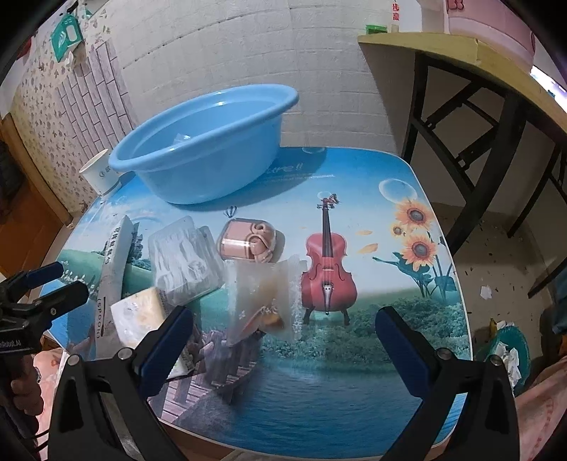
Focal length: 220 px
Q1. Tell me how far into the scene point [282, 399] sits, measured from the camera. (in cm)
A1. Approximately 11.5 centimetres

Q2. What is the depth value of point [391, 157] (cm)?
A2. Approximately 28.0 centimetres

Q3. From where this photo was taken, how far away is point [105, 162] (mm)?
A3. Approximately 279 millimetres

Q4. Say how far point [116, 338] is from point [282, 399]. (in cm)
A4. Approximately 14.3 centimetres

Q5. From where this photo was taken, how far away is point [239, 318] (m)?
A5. Approximately 0.133 metres

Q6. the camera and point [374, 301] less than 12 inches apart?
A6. Yes

